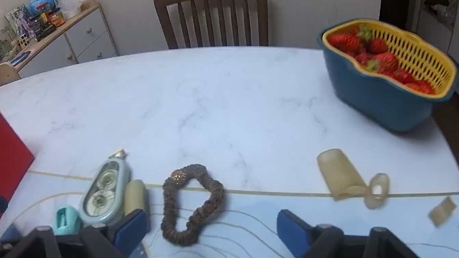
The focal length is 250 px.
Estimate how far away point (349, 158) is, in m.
0.235
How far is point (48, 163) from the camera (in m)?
0.303
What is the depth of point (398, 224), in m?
0.178
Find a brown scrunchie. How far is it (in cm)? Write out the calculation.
Pixel: (180, 177)
Opposite edges: (164, 238), (206, 170)
Apparent span = √((206 − 164)² + (238 − 170)²) = 80 px
Actual span ≈ 7.4 cm
Depth = focal length × actual span ÷ apparent span = 250 × 7.4 ÷ 80 = 23.1 cm
